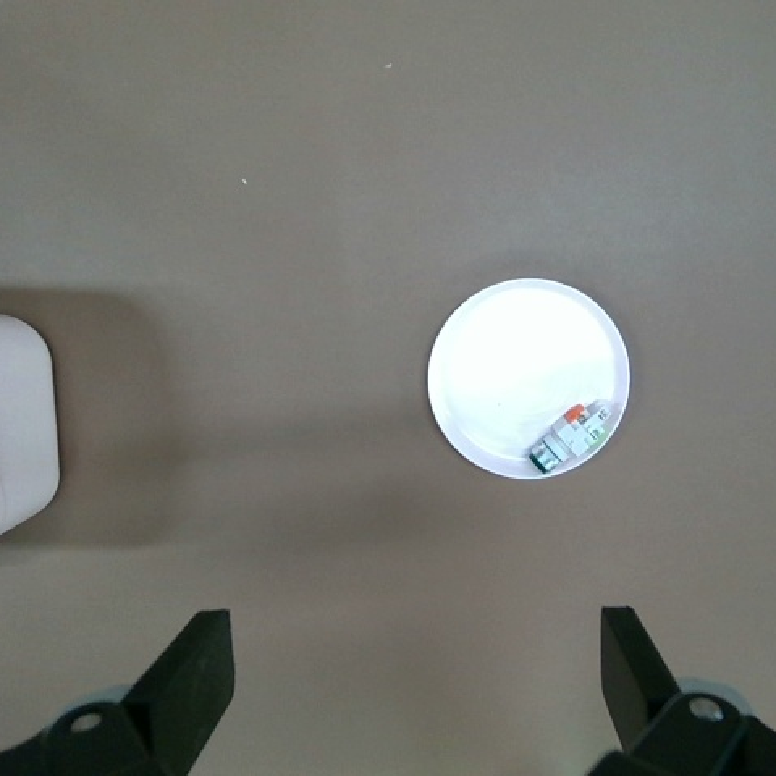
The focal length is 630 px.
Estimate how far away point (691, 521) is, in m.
0.603
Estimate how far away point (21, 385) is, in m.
0.540
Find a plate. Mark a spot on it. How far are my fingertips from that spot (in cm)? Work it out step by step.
Where the fingertips would meet: pixel (417, 618), depth ≈ 16.4 cm
Plate: pixel (527, 351), depth ≈ 58.2 cm
Ahead = object depth - fingertip depth = 58.2 - 16.4 = 41.8 cm
Right of the fingertips ≈ 7.5 cm
Down from the fingertips ≈ -9.6 cm
Total distance = sqrt(ahead^2 + right^2 + down^2) = sqrt(41.8^2 + 7.5^2 + (-9.6)^2) = 43.5 cm
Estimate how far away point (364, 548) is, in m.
0.616
